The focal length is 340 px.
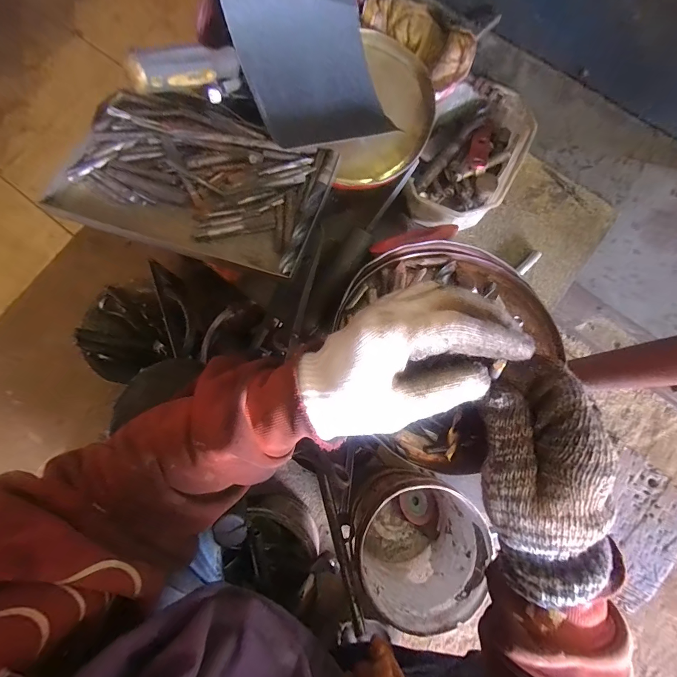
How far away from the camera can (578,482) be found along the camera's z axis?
0.198 metres

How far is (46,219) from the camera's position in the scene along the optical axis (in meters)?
0.713

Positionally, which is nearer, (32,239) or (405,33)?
(405,33)

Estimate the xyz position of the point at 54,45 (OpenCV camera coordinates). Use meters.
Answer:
(-0.658, -0.680, 0.789)

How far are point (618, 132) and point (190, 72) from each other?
450 millimetres

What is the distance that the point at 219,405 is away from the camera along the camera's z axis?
0.263 m

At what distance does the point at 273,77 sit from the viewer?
361mm

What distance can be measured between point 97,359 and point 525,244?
63.3 cm

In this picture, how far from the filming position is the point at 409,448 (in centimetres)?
29.6

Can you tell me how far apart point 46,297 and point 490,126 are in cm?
88.5

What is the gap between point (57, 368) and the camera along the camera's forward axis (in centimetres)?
75.8

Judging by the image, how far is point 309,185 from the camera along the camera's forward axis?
0.351 m

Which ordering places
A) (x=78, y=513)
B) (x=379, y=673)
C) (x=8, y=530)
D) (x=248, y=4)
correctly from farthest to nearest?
(x=248, y=4) → (x=379, y=673) → (x=78, y=513) → (x=8, y=530)

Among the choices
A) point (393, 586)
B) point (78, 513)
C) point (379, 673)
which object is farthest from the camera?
point (393, 586)

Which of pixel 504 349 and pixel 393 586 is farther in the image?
pixel 393 586

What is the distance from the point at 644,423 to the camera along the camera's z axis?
68.0 centimetres

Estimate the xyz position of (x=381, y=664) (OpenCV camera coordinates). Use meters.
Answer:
(0.036, 0.277, 0.289)

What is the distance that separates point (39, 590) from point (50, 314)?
2.439 feet

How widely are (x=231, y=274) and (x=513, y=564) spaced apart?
0.341 metres

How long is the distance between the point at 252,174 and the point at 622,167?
42.1 cm

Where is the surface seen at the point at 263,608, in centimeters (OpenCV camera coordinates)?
(-5.8, 20.9, 26.4)

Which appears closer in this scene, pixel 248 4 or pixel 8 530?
pixel 8 530

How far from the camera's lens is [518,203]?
0.441 m
